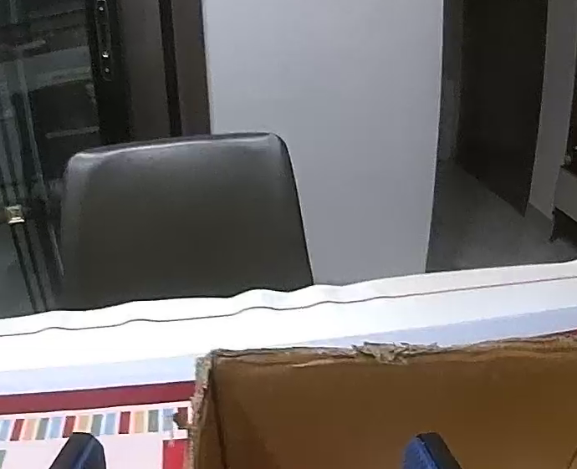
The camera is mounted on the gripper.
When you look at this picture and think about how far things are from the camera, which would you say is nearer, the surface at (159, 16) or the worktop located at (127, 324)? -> The worktop located at (127, 324).
